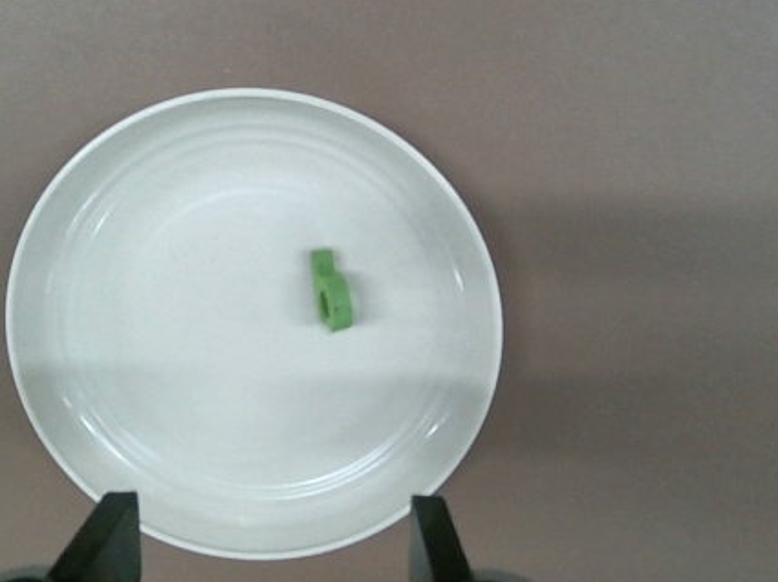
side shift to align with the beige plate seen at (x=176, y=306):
Left 5.1 centimetres.
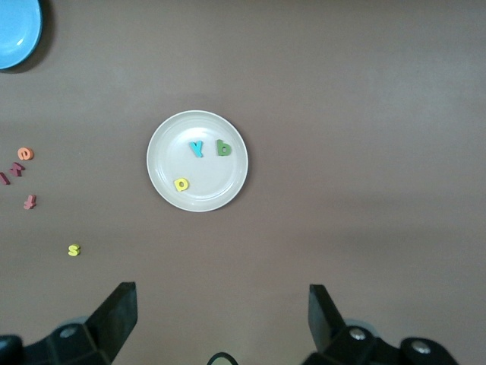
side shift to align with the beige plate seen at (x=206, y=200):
Left 6.4 centimetres.
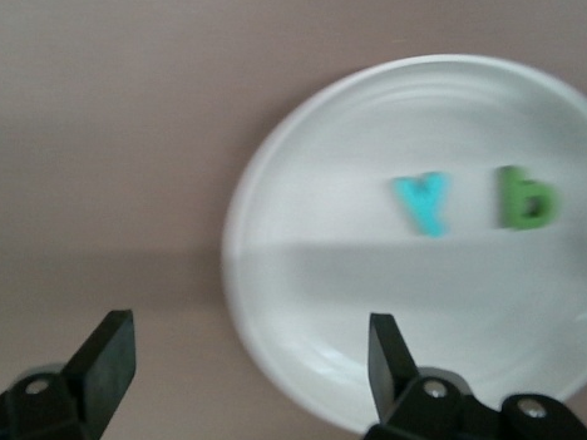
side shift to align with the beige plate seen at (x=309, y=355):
Right 2.4 centimetres.
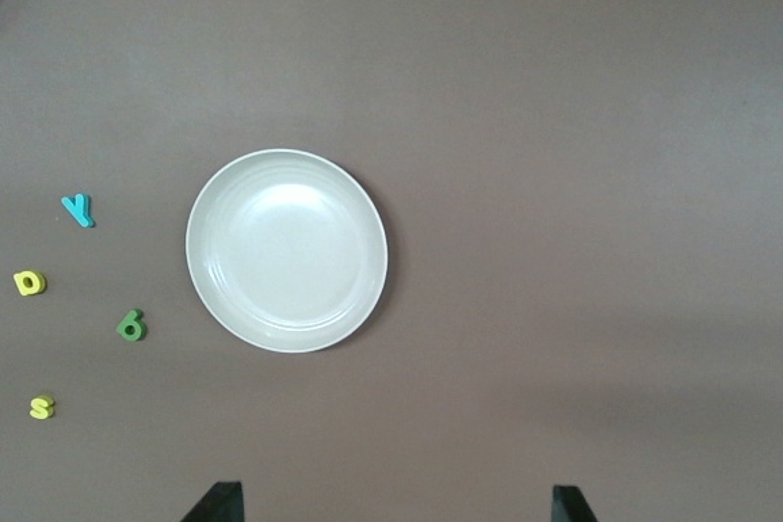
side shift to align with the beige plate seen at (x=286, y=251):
Left 13.7 centimetres.
